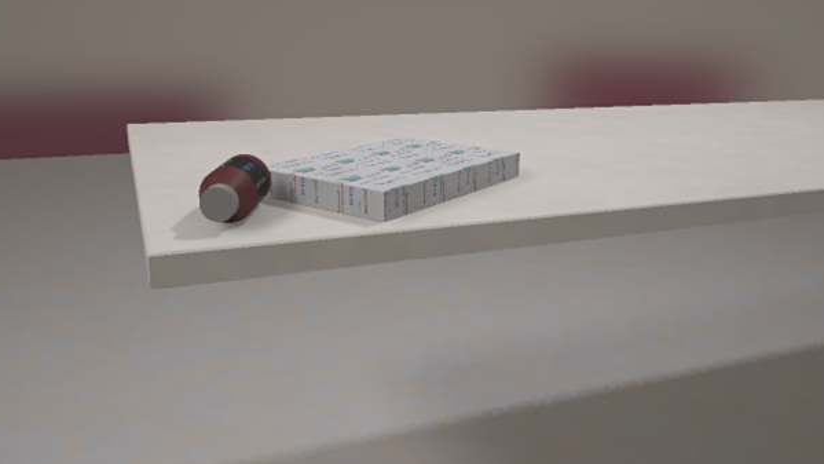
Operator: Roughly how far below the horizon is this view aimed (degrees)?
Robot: Approx. 17 degrees.
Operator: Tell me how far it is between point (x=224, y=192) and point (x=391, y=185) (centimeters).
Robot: Approx. 15.1 cm.
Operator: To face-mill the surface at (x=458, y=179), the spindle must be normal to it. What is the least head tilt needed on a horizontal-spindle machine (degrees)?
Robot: Approx. 0 degrees.
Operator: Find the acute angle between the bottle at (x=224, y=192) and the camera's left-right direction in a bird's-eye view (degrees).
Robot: Approx. 89 degrees.
